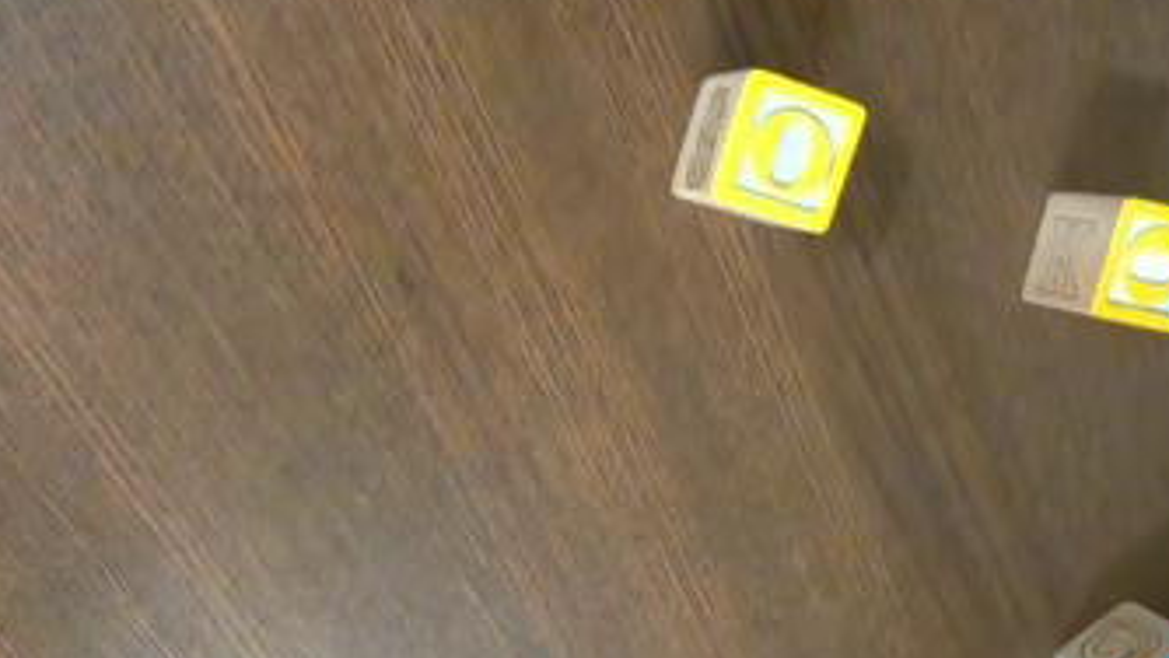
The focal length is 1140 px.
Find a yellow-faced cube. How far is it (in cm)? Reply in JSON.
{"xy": [771, 145], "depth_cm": 25.7}
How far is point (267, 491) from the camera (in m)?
0.286
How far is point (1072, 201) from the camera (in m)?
0.299
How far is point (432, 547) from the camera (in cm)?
29.9
